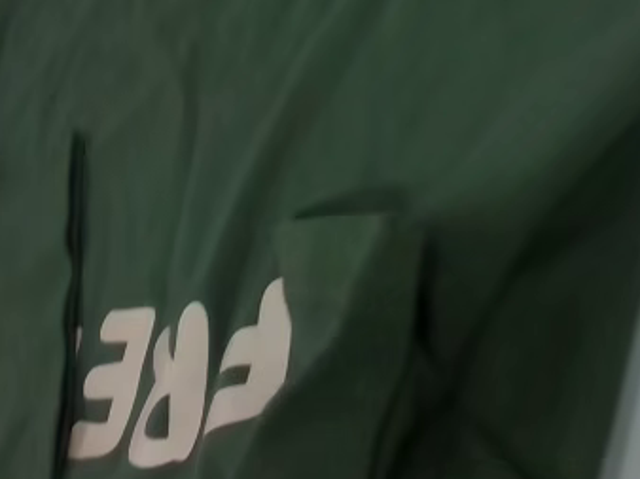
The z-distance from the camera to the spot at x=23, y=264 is 18.5 in.
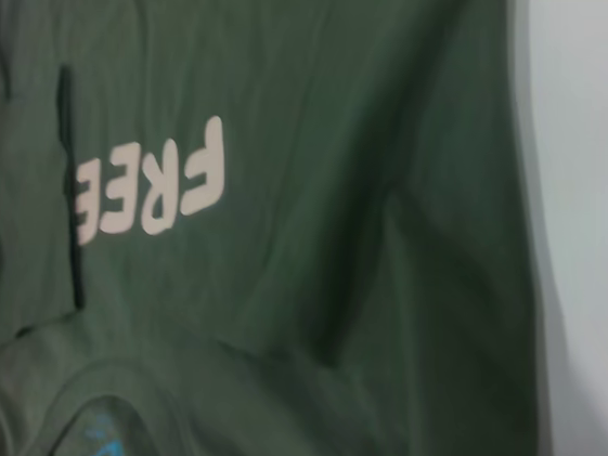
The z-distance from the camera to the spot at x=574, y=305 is 7.6 in.
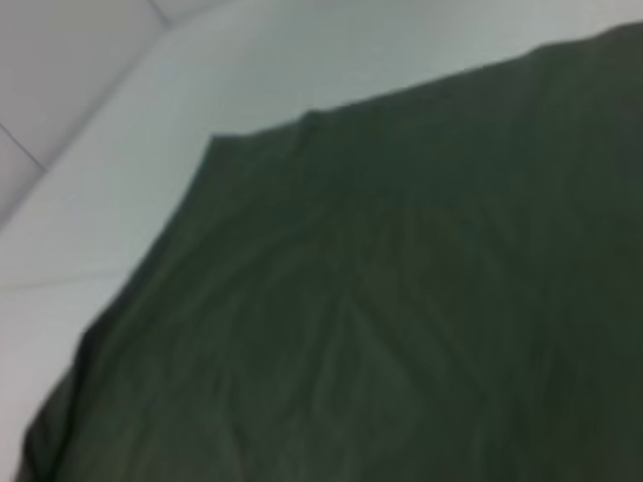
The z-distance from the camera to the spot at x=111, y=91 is 43.7 in.
